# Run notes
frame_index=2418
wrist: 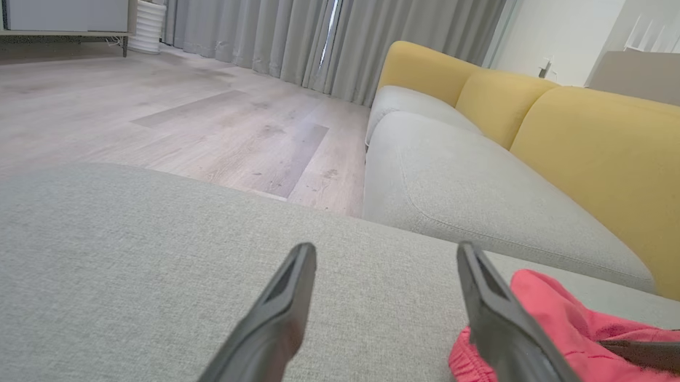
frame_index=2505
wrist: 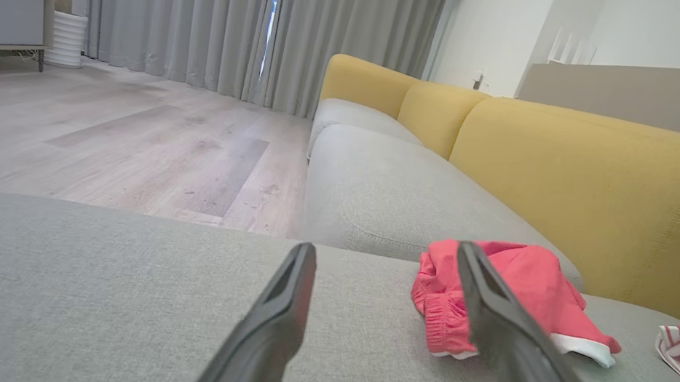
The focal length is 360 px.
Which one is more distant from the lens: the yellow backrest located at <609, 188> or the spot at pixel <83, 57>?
The spot at pixel <83, 57>
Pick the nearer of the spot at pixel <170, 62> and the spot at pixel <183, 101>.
The spot at pixel <183, 101>
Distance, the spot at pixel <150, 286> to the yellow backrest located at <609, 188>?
88.4 centimetres
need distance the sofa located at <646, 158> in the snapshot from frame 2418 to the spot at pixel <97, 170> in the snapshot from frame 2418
108.7 centimetres
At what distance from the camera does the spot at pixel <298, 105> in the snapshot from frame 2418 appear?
276.0 centimetres
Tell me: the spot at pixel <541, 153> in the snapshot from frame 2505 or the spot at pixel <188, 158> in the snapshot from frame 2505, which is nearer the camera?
The spot at pixel <541, 153> in the snapshot from frame 2505
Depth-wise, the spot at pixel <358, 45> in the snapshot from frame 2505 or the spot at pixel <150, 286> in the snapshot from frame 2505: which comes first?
The spot at pixel <150, 286> in the snapshot from frame 2505
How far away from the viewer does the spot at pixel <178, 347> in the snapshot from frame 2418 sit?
20.1 centimetres
